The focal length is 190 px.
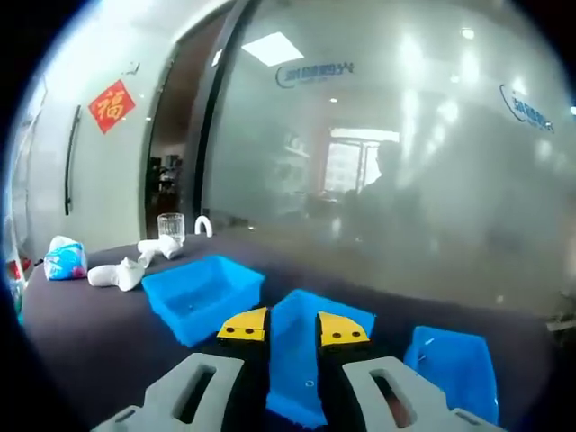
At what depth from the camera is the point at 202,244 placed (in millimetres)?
511

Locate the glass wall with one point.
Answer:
(432, 180)

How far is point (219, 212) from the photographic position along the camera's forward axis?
63.2 centimetres

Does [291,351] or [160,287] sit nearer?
[291,351]

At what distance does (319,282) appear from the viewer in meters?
0.397

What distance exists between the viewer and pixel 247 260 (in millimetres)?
452

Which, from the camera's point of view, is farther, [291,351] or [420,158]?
[420,158]

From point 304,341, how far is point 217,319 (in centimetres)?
11.7

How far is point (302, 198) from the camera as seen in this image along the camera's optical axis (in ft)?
1.541

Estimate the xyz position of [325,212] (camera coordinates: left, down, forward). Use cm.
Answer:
(-6.5, -2.2, 44.7)

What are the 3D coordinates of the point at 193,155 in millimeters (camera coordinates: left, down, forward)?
(385, -247, 596)

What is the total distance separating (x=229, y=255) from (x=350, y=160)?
1.229 ft

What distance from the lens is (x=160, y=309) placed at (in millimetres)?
184

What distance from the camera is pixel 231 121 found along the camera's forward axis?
1.814ft

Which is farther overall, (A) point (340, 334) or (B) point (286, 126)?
(B) point (286, 126)

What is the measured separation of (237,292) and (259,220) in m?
0.328

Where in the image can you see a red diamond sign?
[111,105]

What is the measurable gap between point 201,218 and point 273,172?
316mm

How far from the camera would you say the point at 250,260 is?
0.458 m
